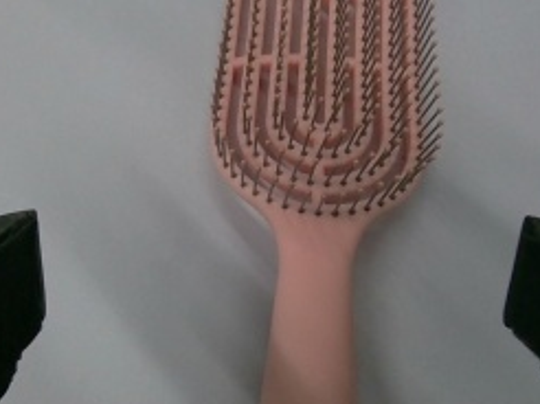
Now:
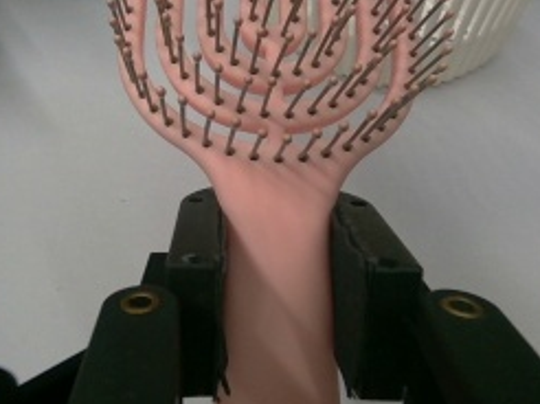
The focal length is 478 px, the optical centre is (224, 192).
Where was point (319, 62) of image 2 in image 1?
moved
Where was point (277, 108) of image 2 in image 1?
moved
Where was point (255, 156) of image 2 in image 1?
moved
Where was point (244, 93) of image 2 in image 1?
moved
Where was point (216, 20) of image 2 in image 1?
moved
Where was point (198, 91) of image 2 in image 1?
moved
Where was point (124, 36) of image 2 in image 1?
moved
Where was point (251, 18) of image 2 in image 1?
moved
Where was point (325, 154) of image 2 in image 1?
moved
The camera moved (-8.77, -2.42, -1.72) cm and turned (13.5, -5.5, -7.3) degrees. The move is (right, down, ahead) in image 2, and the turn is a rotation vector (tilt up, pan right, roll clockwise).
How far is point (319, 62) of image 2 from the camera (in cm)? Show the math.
Match in image 1: it moved, so can't triangulate
Depth ≈ 8.2 cm
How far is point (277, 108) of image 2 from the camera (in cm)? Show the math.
Match in image 1: it moved, so can't triangulate
Depth ≈ 8.1 cm
